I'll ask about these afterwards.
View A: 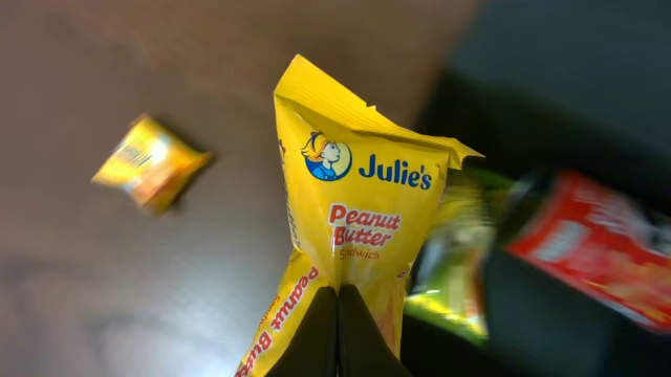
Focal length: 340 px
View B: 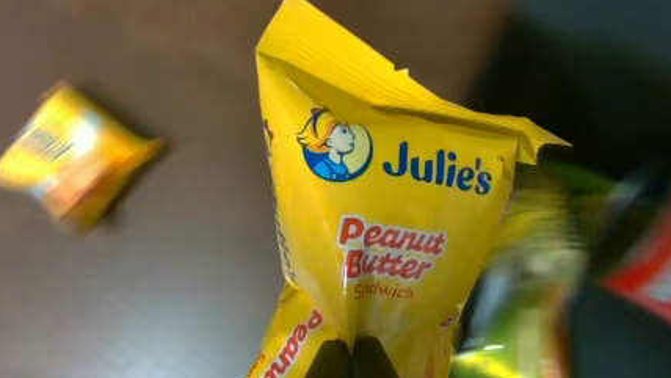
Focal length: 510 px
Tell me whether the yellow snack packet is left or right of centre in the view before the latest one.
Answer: left
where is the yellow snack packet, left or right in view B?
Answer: left
